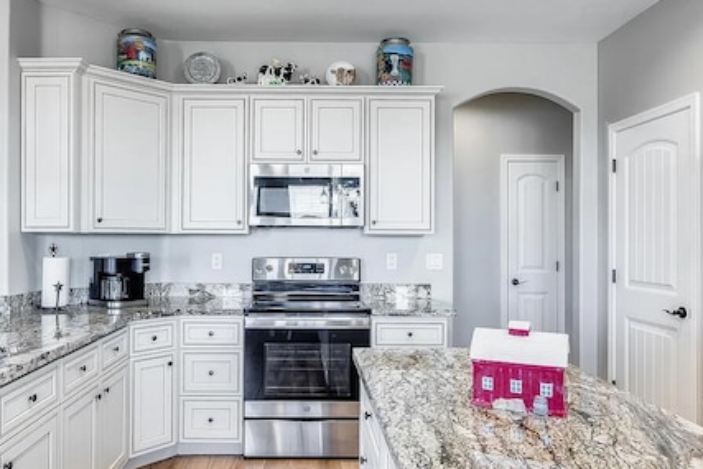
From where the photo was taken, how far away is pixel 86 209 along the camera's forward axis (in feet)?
9.58

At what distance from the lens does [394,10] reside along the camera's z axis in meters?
3.23

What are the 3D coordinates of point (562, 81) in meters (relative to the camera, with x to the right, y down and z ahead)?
(1.48, -1.09, 3.89)

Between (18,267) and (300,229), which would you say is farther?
(300,229)

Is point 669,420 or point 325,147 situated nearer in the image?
point 669,420

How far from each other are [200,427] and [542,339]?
2.39 metres

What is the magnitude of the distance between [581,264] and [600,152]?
794mm

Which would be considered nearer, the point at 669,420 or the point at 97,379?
the point at 669,420

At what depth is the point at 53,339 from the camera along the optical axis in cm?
204

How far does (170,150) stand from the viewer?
331cm

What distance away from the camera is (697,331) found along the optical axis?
2875mm

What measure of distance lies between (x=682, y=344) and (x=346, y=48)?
2745 millimetres

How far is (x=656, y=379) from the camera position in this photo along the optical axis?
10.5ft

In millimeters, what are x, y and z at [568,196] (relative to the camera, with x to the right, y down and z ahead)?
(1964, -343, 4999)

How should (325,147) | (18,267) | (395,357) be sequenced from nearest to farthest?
1. (395,357)
2. (18,267)
3. (325,147)

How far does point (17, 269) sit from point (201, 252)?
1170 millimetres

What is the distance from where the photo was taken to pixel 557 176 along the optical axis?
16.6 ft

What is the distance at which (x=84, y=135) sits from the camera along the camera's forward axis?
2905mm

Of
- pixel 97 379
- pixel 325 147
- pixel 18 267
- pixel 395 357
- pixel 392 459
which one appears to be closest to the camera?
pixel 392 459

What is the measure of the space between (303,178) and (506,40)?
1.74 metres

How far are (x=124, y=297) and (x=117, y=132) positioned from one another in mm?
999

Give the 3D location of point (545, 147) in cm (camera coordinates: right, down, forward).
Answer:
(177, -80, 504)

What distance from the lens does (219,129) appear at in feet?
11.0
